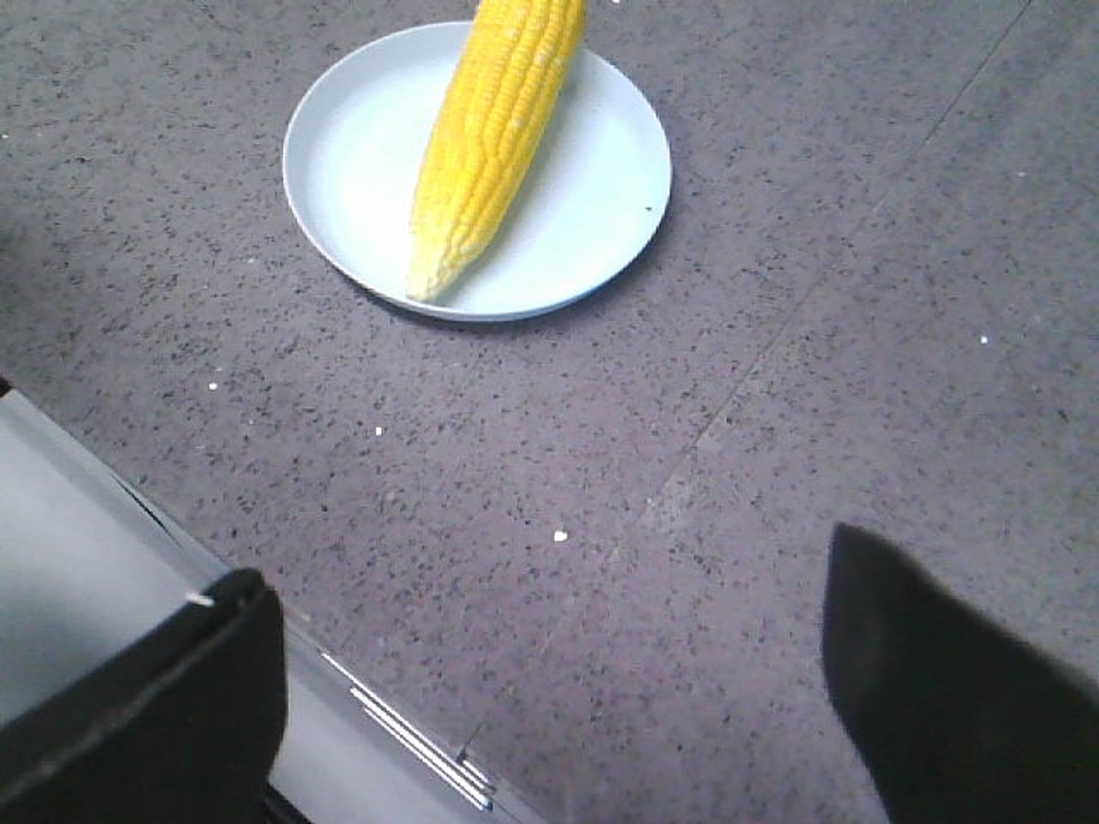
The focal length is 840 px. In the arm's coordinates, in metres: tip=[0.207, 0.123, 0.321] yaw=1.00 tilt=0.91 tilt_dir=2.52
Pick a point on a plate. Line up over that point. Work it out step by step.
Plate: pixel (593, 191)
Spot straight below the gripper: (524, 799)
Error right in the image ~ 0.032 m
Error up in the image ~ 0.272 m
Image right, in the arm's axes = (cos(yaw), sin(yaw)) = (cos(1.00), sin(1.00)) = (0.540, 0.841)
Image up, in the arm's axes = (-sin(yaw), cos(yaw)) = (-0.841, 0.540)
Move = error right * image right + error up * image up = 0.032 * (0.540, 0.841) + 0.272 * (-0.841, 0.540) = (-0.211, 0.174) m
Target = tip + move = (0.207, 0.123) + (-0.211, 0.174) = (-0.004, 0.297) m
Distance to move = sqrt((-0.211)**2 + 0.174**2) = 0.273 m
Already lined up (within 0.02 m)? 0.273 >= 0.02, so no
